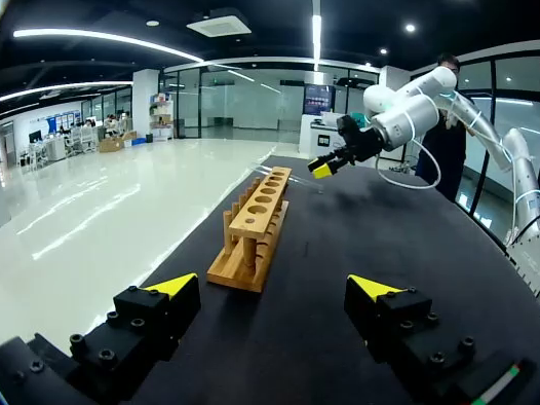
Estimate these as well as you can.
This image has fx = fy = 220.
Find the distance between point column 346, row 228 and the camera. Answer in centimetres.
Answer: 40
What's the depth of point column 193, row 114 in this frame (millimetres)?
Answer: 5807
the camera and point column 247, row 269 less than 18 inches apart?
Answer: Yes.
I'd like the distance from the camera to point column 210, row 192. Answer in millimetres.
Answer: 2712
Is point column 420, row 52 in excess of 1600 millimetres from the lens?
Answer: Yes.
